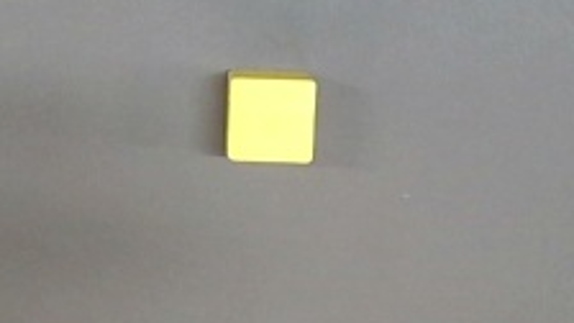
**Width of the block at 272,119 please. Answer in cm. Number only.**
5.4

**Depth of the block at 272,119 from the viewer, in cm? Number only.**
58.2

